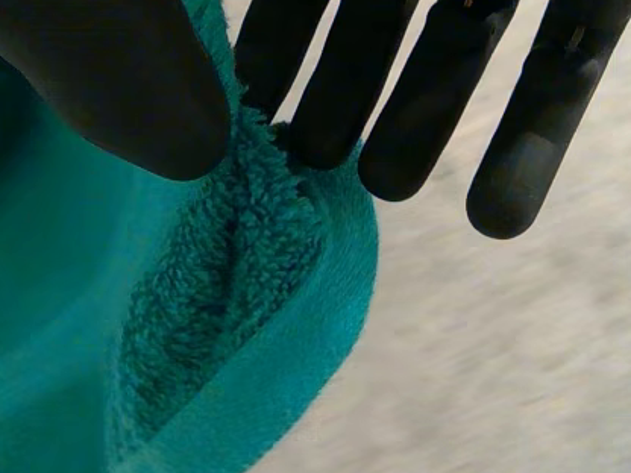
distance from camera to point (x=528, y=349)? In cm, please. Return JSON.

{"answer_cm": 54.7}

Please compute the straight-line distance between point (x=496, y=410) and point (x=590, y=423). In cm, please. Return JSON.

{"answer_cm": 8.9}

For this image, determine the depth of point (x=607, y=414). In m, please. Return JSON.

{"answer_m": 0.551}

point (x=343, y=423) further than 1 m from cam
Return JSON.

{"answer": false}

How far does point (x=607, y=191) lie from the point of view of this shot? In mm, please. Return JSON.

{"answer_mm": 549}

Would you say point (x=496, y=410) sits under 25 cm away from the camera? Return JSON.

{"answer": false}

